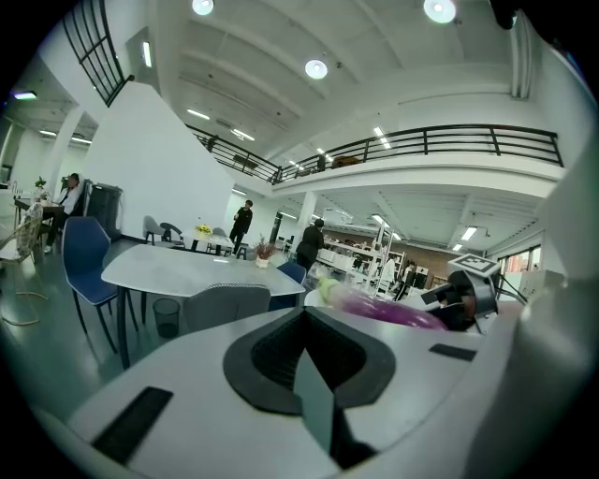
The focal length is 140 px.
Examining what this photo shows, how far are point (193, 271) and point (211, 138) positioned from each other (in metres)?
5.709

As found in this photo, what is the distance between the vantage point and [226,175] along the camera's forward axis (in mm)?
3168

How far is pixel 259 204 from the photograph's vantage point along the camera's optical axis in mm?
6312

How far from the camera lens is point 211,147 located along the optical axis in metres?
4.142

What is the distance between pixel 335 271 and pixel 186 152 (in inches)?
170.02

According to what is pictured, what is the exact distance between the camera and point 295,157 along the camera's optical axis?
7.431 m

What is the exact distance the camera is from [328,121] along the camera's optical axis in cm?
418.8

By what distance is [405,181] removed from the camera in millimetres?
1952

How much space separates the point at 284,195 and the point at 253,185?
1275 mm

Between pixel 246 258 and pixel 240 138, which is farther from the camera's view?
pixel 240 138

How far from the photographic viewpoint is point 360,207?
15.370 ft

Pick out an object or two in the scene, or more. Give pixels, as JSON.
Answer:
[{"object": "eggplant", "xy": [384, 307]}]

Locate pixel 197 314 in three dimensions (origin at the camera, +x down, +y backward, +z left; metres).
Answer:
(0.322, -0.475, 0.439)

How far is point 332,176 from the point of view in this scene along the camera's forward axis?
3.095 meters

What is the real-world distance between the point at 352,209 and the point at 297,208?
2535 mm

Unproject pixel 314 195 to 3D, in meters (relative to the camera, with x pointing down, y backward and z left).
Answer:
(-1.185, -3.740, -0.343)

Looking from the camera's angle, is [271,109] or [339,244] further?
[271,109]

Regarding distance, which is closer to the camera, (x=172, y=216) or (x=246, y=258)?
(x=246, y=258)
